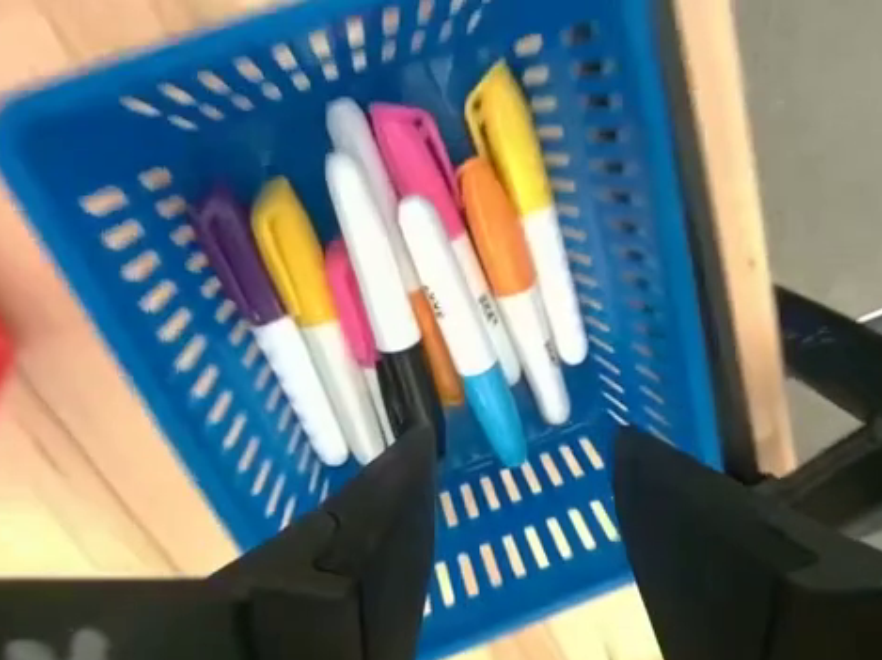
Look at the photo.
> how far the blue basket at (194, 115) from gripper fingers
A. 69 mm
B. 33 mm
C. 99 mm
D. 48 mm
C.
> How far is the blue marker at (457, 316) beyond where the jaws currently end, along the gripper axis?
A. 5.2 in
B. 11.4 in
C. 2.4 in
C.
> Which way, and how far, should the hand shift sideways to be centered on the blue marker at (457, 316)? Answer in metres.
0.013 m to the left
